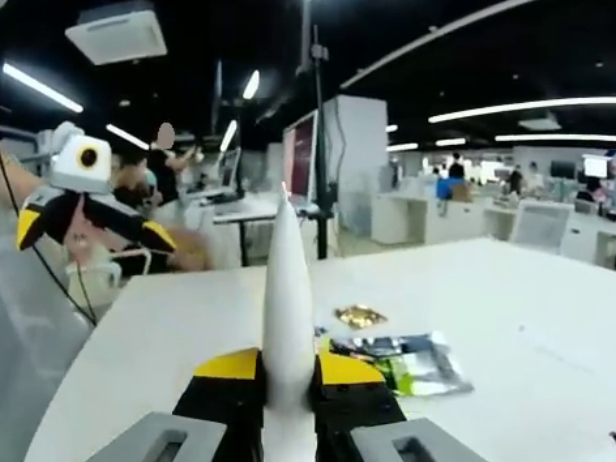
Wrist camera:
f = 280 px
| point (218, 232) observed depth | 183.0 cm. |
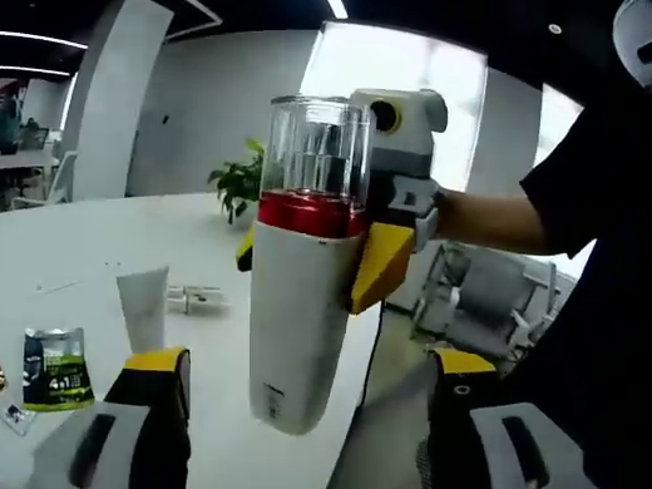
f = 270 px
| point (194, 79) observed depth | 255.1 cm. |
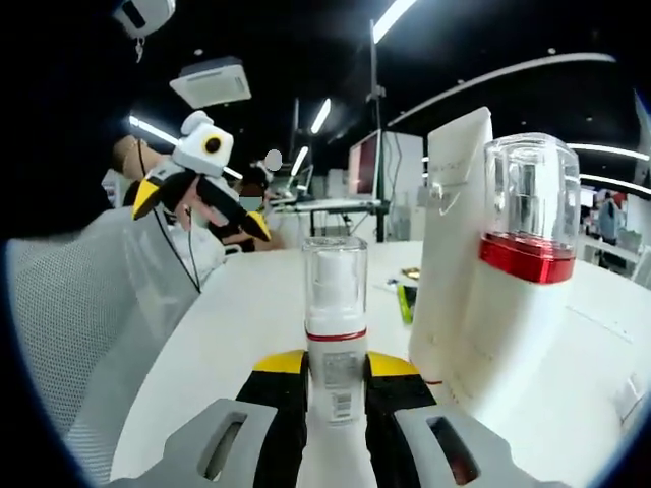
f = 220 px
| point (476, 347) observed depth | 6.8 cm. |
